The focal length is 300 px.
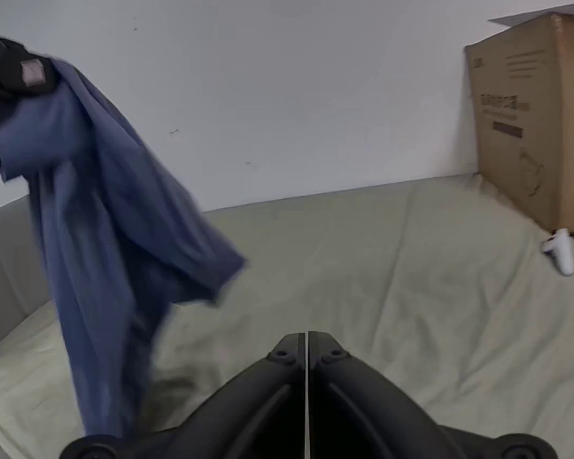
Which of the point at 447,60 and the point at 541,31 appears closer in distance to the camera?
the point at 541,31

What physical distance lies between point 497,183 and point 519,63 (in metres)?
0.435

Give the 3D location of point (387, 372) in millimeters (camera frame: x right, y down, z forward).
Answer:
(135, 199, 374)

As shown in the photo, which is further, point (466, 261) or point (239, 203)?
point (239, 203)

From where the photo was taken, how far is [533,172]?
23.58 inches

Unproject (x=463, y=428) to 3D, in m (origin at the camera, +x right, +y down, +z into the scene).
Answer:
(0.197, 0.233, 0.261)

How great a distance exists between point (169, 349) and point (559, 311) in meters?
0.684

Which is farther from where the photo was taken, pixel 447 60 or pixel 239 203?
pixel 239 203

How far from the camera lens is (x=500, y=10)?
0.758 metres

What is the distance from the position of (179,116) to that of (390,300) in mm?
1176

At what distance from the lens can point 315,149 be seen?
1180 mm

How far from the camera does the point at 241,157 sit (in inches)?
49.71

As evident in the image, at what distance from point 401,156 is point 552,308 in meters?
0.866

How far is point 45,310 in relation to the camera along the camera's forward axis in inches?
29.99

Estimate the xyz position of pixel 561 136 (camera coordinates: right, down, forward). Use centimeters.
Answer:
(57.6, -18.7, 43.9)

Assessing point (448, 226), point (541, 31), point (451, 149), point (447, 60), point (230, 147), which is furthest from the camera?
point (230, 147)

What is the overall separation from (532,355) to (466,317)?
0.422ft

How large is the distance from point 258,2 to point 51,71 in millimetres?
1094

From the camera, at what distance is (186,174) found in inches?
53.29

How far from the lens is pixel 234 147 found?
1.250 metres

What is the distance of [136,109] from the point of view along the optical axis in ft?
4.186

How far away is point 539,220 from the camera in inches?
23.22

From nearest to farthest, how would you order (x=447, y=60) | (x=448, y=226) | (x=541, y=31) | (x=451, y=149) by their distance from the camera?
1. (x=541, y=31)
2. (x=448, y=226)
3. (x=447, y=60)
4. (x=451, y=149)
